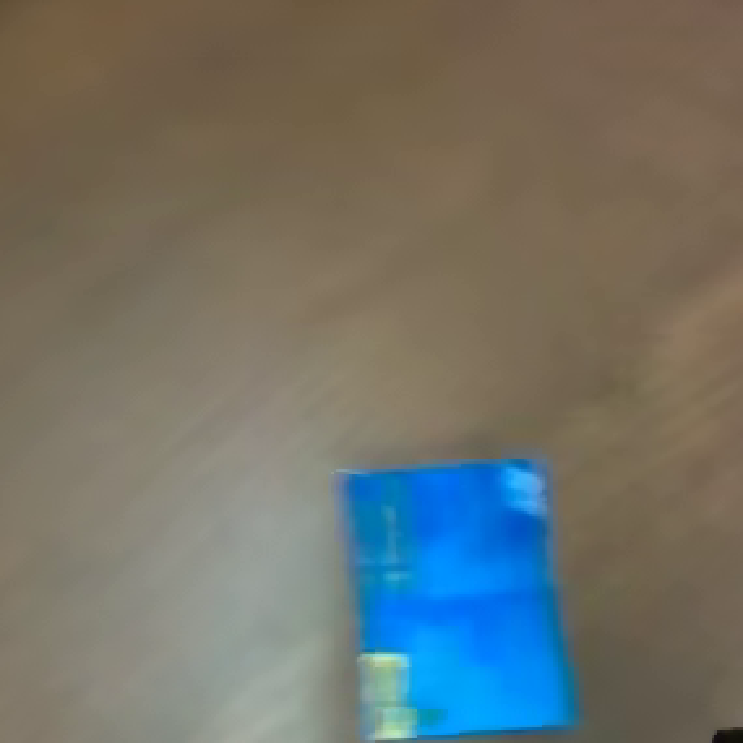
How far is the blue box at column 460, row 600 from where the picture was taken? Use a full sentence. The blue box at column 460, row 600 appears at a camera distance of 13.9in.
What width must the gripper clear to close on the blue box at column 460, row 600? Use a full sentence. Edge to edge, the blue box at column 460, row 600 spans 3.3in.
